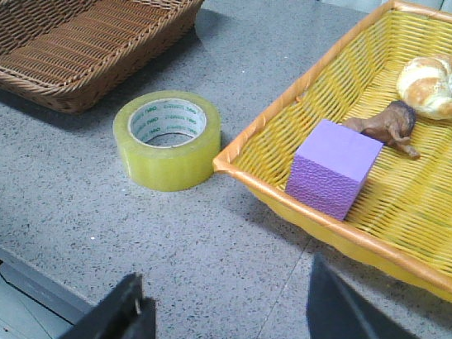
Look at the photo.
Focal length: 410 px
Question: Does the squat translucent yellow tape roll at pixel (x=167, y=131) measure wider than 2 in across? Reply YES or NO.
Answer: YES

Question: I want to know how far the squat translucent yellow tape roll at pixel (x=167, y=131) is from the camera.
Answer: around 19.0 in

